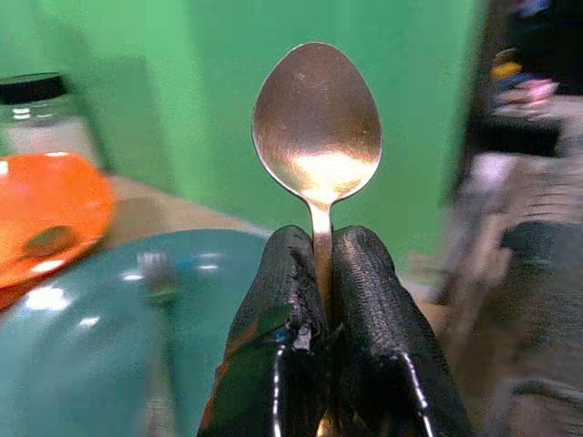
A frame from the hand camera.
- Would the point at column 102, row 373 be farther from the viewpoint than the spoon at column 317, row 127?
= Yes.
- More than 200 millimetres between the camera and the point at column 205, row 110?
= Yes.
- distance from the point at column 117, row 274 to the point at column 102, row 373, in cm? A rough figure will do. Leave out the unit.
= 9
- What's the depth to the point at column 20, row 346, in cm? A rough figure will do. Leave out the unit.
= 25
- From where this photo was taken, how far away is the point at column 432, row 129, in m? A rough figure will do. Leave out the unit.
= 0.24
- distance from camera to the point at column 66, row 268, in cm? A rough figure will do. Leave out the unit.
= 30
